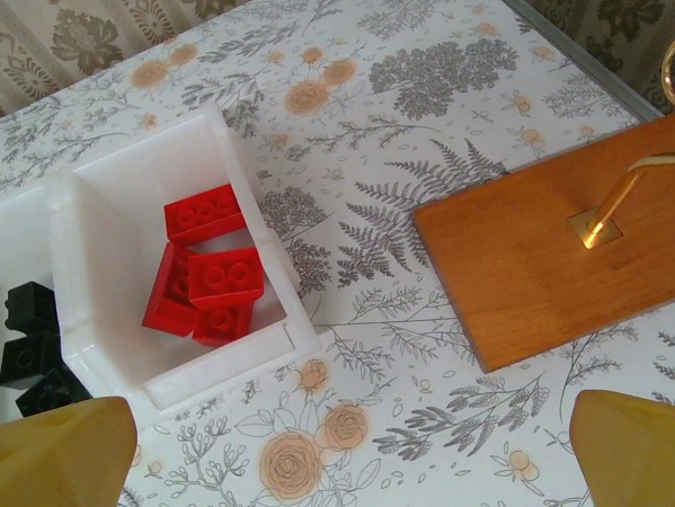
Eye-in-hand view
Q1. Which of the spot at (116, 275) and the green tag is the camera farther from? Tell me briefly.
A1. There isn't a green tag in this view.

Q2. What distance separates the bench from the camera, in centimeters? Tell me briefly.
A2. This photo doesn't show any bench.

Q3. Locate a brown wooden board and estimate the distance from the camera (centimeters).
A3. (559, 250), 28.2 cm

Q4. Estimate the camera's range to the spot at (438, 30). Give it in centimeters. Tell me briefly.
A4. It's roughly 41.3 cm from the lens.

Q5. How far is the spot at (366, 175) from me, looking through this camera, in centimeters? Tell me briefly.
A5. I'd estimate 35.6 cm.

